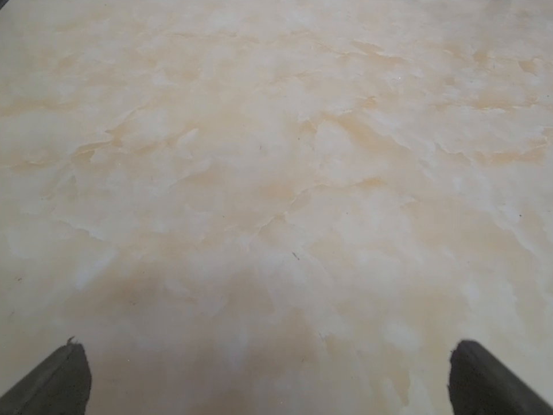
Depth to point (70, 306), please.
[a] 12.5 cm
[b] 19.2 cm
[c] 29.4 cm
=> b
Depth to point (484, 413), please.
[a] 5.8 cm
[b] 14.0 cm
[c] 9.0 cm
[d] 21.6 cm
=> c
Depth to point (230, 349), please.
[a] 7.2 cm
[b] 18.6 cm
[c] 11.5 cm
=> b
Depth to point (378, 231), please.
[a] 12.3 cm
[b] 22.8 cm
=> b
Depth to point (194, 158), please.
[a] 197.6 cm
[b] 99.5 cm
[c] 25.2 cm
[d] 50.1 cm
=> c
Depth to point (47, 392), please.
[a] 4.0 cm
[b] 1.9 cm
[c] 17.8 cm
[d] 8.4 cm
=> d
